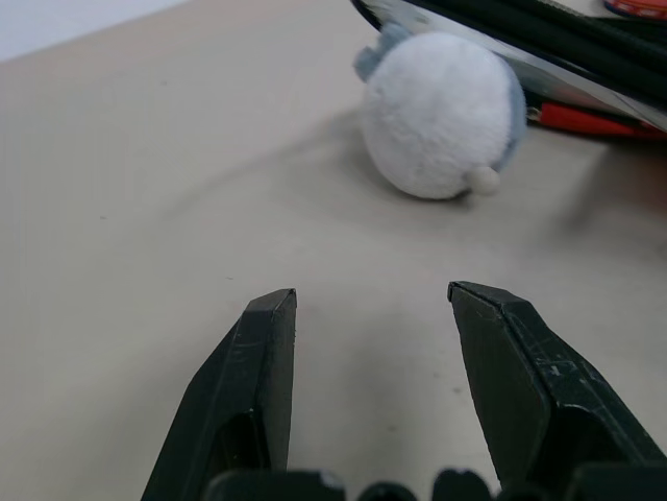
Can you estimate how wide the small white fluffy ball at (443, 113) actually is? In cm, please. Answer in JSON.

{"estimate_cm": 7.1}

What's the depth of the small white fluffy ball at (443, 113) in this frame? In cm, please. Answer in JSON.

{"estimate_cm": 16.9}

